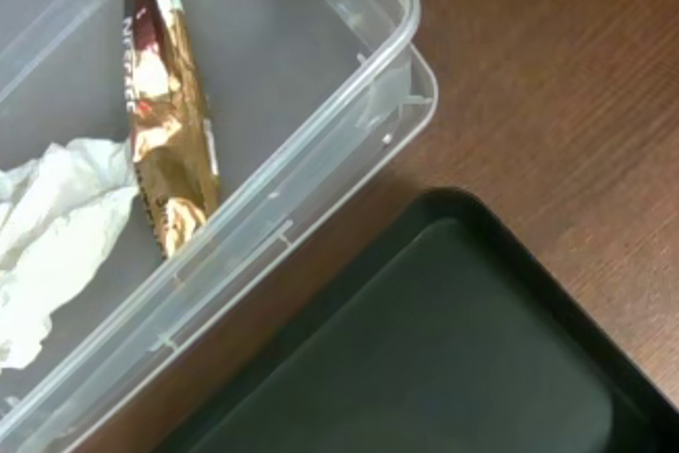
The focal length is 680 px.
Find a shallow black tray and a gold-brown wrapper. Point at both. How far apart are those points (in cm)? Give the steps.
Shallow black tray: pixel (401, 445), depth ≈ 36.2 cm
Gold-brown wrapper: pixel (167, 125), depth ≈ 32.9 cm
Offset across the image ≈ 20.0 cm
Depth offset = 36.2 − 32.9 = 3.3 cm
Straight-line distance = √(offset across the image² + depth offset²) = √(20.0² + 3.3²) = 20.3 cm
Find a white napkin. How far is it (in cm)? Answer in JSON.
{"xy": [3, 258], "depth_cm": 33.7}
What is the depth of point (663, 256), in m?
0.354
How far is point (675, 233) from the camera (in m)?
0.353
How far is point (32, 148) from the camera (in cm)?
38.8
